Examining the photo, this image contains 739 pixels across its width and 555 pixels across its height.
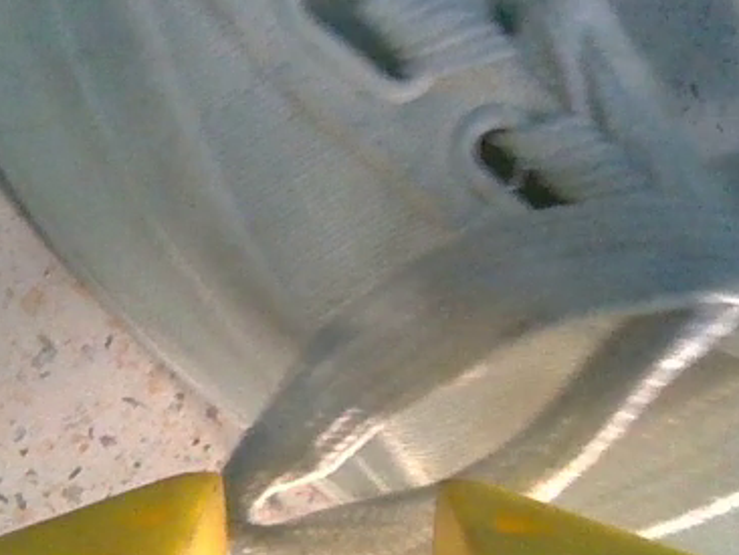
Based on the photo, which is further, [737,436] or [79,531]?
[737,436]

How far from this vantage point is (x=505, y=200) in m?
0.107

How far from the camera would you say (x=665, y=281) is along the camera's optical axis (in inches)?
3.46

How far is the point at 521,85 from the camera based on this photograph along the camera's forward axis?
0.346 ft

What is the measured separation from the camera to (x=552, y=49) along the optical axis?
4.25 inches

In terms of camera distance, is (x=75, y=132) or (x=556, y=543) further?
(x=75, y=132)

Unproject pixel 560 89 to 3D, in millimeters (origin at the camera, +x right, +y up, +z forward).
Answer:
(26, 26, 107)

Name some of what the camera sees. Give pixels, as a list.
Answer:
- laces [564, 152]

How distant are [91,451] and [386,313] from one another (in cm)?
6.7

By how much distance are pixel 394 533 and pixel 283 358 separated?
3.1cm

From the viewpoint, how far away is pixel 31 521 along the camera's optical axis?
12.7 centimetres

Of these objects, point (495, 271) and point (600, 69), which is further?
point (600, 69)

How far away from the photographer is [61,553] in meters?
0.071

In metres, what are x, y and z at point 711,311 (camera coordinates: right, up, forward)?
(0.037, -0.004, 0.089)

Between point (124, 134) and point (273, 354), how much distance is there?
0.123 feet

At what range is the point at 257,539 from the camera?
93 millimetres

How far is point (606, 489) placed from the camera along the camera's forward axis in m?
0.107
